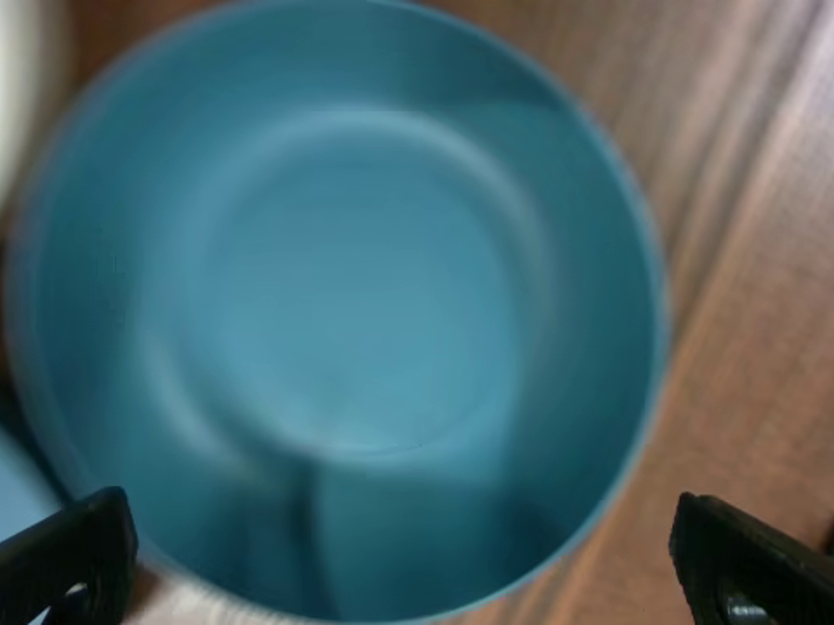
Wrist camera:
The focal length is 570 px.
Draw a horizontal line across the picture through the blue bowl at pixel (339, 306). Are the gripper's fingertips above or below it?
Below.

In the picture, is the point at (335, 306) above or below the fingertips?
Above.

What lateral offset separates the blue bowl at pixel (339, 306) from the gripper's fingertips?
Left 3.0 centimeters.

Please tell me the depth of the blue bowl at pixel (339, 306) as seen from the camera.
21.6 centimeters.

